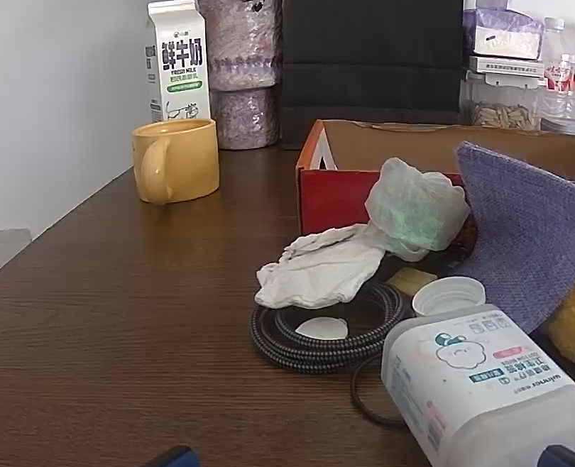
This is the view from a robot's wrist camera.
Operator: How far into the scene is point x=101, y=293, counting from the camera, in cm?
Robot: 37.6 cm
Operator: Work out how far point x=9, y=75 is from point x=101, y=293. Report lengths in cm.
Robot: 76.8 cm
Operator: Find the depth of point x=253, y=412. Report lengths in cm.
Robot: 24.5 cm
Operator: Straight-line distance, point x=253, y=412 to point x=333, y=433, in cm?
Robot: 4.1 cm
